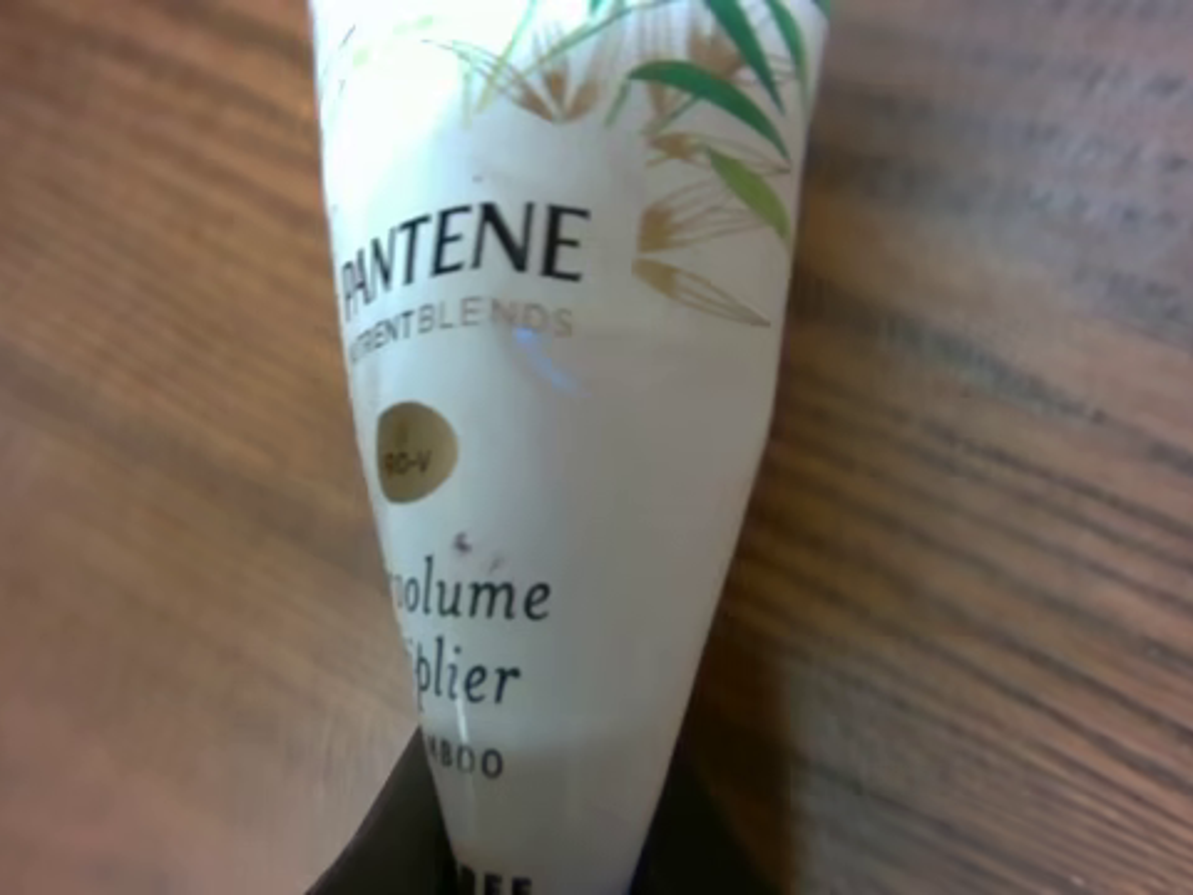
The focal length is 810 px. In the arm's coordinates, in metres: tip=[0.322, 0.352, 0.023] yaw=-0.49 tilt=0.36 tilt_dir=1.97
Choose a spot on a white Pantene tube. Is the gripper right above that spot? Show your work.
White Pantene tube: at (565, 137)
Spot straight below the gripper: (598, 638)
Gap right in the image ≈ 0.003 m
Gap up in the image ≈ 0.066 m
Image right, in the arm's axes = (cos(yaw), sin(yaw)) = (cos(-0.49), sin(-0.49)) = (0.882, -0.471)
Image up, in the arm's axes = (-sin(yaw), cos(yaw)) = (0.471, 0.882)
Move = gap right × image right + gap up × image up = 0.003 × (0.882, -0.471) + 0.066 × (0.471, 0.882) = (0.034, 0.057) m
Goal = tip + move = (0.322, 0.352) + (0.034, 0.057) = (0.356, 0.409) m
Length of the move = √(0.034² + 0.057²) = 0.066 m
Lined up (within 0.02 m)? 0.066 ≥ 0.02, so no
